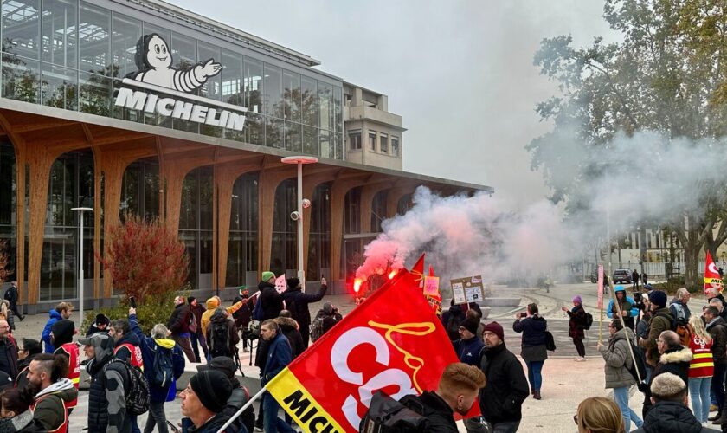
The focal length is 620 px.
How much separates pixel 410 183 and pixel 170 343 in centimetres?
3931

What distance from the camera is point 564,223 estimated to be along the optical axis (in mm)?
26031

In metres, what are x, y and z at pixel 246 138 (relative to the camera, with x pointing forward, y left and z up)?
(37.28, 7.07, 4.72)

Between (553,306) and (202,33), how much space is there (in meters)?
24.4

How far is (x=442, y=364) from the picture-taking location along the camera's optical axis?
4.56 m

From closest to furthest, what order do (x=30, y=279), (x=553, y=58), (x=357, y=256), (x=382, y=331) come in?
(x=382, y=331)
(x=30, y=279)
(x=553, y=58)
(x=357, y=256)

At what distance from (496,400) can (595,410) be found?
8.08 ft

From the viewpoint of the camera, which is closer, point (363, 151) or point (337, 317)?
point (337, 317)

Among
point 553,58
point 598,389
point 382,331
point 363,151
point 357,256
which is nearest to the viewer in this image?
point 382,331

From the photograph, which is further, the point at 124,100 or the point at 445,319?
the point at 124,100

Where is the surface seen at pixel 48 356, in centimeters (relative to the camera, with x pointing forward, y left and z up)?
(568, 289, -129)

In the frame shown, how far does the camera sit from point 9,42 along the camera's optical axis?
26703 millimetres

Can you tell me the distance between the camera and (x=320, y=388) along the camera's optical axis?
4191 mm

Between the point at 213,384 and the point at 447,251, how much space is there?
91.2 ft

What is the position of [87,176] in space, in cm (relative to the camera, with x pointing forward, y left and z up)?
(3069, 1368, 200)

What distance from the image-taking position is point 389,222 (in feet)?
134

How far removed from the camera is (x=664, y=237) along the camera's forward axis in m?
47.8

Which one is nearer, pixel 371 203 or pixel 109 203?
pixel 109 203

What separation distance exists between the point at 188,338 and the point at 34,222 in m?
19.0

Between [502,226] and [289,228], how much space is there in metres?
17.9

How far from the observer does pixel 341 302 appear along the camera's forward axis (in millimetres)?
36656

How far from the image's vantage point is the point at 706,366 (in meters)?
8.20

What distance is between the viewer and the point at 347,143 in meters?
59.0
